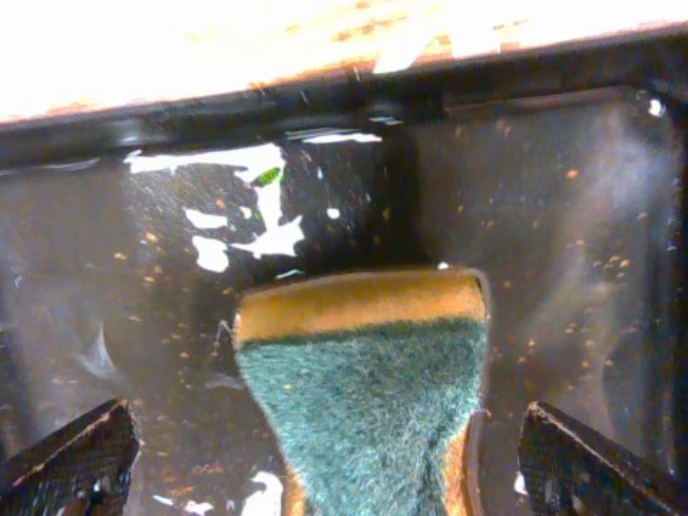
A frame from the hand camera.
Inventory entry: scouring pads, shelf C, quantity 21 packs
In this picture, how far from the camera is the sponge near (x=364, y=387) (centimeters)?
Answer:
10.1 cm
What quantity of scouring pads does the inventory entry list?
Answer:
The entry lists 21 packs of scouring pads.
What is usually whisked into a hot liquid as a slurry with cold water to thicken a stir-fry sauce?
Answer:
Cornstarch
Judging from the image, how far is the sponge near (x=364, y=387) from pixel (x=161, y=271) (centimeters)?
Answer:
6.0 cm
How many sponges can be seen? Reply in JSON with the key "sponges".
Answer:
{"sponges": 1}
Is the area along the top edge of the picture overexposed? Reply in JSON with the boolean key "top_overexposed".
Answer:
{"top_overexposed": true}
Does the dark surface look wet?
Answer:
Yes, the dark surface looks wet.
